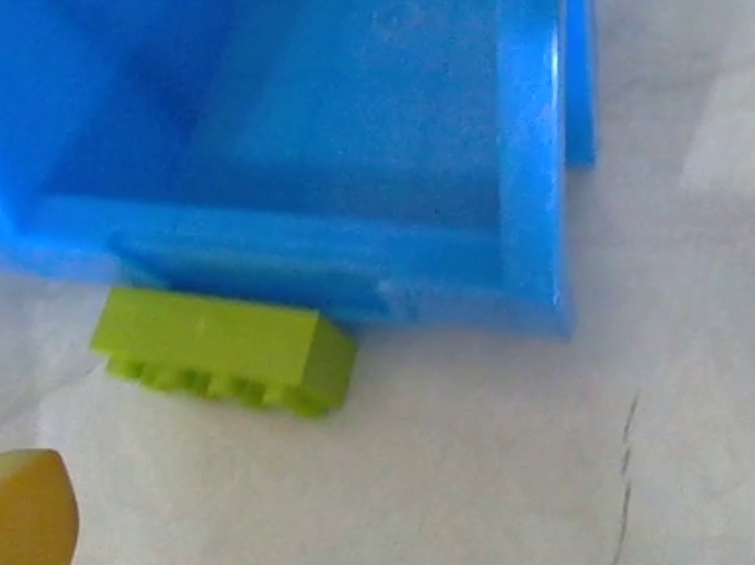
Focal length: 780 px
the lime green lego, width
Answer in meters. 0.025 m
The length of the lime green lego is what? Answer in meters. 0.069 m
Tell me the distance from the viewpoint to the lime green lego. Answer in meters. 0.196 m
